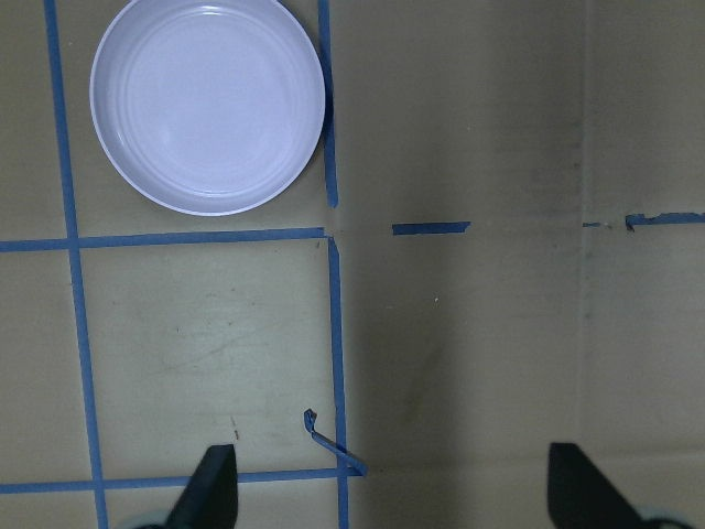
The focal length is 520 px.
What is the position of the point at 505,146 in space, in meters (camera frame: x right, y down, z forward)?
(0.132, -0.108, 0.474)

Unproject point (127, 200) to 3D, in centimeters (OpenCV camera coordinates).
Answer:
(-21.4, -5.8, 47.0)

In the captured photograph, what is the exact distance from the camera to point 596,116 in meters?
0.470

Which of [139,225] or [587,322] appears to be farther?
[587,322]

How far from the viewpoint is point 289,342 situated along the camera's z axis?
0.501 meters

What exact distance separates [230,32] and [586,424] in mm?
512

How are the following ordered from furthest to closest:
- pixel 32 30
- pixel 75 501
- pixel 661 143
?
pixel 75 501 > pixel 661 143 > pixel 32 30

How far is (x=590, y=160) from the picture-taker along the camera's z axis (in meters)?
0.478

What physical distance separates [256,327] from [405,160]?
8.38 inches

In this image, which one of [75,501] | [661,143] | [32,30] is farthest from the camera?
[75,501]

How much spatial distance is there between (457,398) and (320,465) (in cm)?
15.6

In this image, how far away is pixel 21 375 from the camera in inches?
19.53

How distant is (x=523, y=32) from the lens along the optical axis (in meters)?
0.455

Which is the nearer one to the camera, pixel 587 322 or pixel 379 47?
pixel 379 47

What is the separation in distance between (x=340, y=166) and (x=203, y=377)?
0.244m

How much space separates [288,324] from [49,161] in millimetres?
260

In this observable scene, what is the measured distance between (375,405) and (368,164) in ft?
0.777

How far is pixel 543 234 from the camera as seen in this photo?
0.491m

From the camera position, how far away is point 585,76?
46.3 centimetres

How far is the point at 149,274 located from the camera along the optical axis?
0.483 m

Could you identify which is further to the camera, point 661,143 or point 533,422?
point 533,422

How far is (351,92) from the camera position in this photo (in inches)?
18.08

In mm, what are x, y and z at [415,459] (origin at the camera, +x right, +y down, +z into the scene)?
(56, 202, 531)
